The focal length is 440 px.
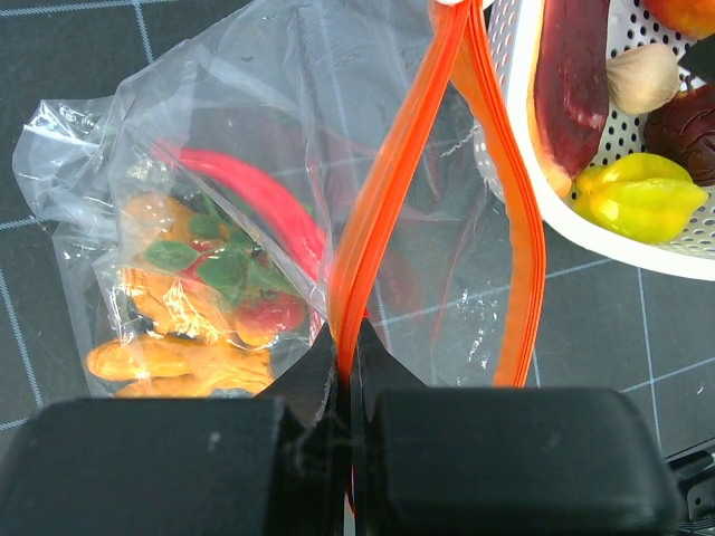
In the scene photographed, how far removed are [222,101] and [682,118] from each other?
30.0 centimetres

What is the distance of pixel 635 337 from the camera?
13.61 inches

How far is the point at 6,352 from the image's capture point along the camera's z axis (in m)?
0.24

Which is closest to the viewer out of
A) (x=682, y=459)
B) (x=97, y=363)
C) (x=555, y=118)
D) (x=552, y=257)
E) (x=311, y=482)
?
(x=311, y=482)

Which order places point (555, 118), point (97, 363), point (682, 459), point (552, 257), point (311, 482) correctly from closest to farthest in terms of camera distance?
point (311, 482)
point (97, 363)
point (555, 118)
point (552, 257)
point (682, 459)

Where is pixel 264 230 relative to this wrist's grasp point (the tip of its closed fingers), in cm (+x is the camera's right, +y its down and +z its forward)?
(-5.0, -4.1, 10.0)

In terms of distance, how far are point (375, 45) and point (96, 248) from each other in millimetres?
208

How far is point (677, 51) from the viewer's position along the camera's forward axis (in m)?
0.32

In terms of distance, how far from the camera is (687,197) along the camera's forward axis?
27.8 cm

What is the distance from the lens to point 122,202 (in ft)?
0.78

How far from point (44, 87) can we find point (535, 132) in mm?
284

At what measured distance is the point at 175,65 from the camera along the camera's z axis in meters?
0.25

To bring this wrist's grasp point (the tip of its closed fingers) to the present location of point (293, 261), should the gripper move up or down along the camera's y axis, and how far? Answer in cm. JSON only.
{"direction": "up", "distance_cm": 2.3}

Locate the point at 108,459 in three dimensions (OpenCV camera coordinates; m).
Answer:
(-0.018, 0.014, 0.031)

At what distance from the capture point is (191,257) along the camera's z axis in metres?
0.24

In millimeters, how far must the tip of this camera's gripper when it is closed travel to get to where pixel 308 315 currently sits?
107

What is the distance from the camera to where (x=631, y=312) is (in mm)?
343

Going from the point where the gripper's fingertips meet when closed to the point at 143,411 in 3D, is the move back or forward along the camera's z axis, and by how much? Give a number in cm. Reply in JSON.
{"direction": "back", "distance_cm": 11.6}

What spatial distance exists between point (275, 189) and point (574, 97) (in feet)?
0.66

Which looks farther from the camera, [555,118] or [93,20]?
[555,118]

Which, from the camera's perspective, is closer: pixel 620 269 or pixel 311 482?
pixel 311 482

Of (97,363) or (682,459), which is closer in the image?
(97,363)

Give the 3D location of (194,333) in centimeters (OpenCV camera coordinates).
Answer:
(-8.9, 3.4, 23.7)

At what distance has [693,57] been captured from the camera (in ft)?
0.82

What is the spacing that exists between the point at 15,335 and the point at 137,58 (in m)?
0.17

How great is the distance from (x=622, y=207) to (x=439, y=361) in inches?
6.04

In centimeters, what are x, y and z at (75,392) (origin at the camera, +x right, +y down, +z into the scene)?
(-16.3, 7.0, 25.0)
